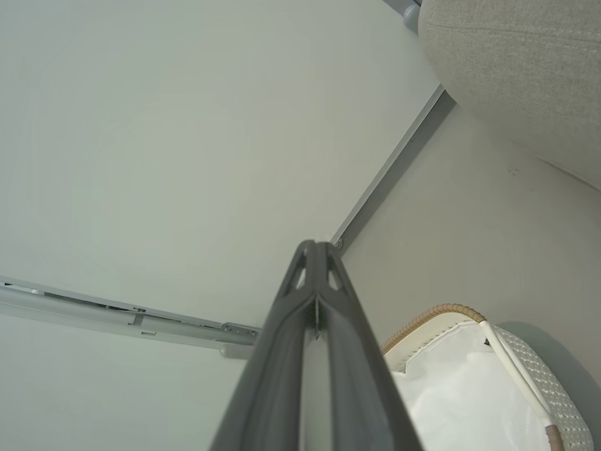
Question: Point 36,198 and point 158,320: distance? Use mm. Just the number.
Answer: 442

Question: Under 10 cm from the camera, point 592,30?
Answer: no

